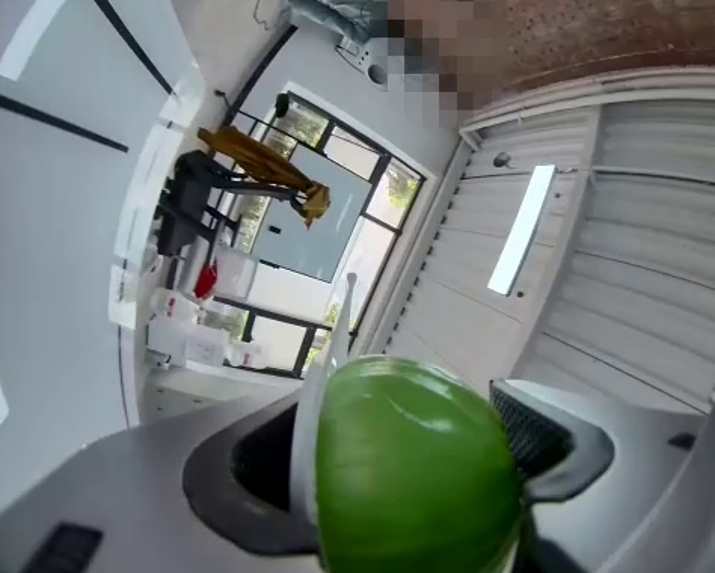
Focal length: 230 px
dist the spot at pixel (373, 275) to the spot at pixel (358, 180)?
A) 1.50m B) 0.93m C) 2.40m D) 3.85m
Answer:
A
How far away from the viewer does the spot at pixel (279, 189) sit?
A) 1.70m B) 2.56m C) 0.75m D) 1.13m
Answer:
D
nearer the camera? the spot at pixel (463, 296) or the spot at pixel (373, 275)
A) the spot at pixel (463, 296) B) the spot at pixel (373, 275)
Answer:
A
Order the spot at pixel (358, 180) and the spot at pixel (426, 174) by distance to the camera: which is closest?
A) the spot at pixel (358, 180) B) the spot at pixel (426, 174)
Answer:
A
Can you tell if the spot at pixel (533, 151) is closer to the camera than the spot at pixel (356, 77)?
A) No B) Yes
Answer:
B
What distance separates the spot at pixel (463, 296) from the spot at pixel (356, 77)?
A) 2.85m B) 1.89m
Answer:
A
